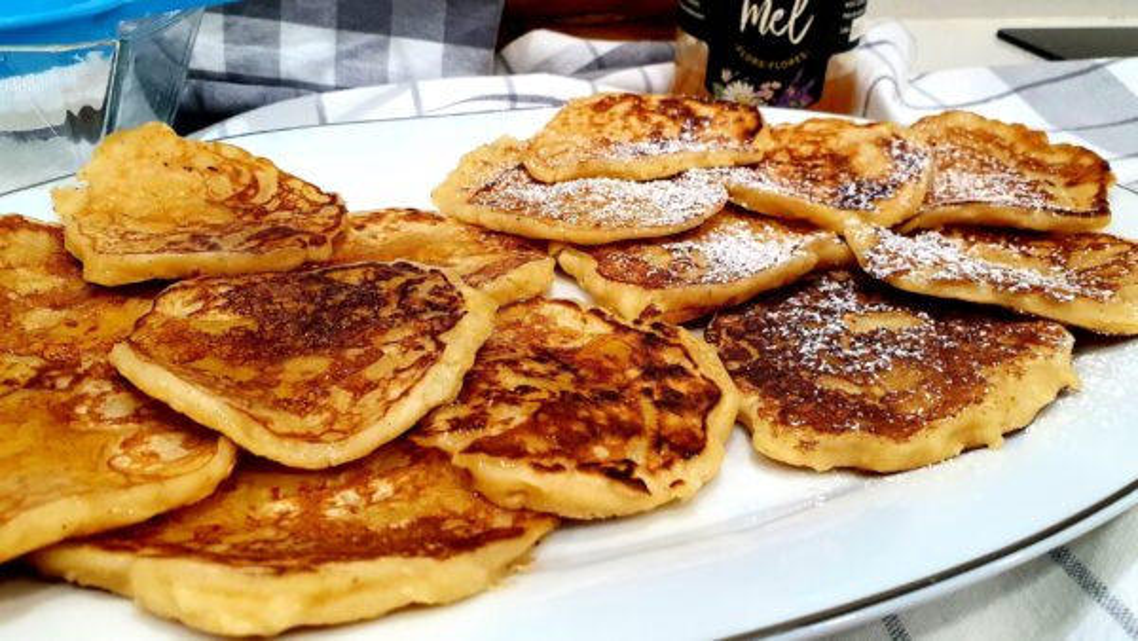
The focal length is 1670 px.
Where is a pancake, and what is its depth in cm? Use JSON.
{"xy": [308, 357], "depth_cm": 40.6}
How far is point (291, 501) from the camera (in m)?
0.38
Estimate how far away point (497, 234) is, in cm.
50.9
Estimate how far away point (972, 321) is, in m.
0.46
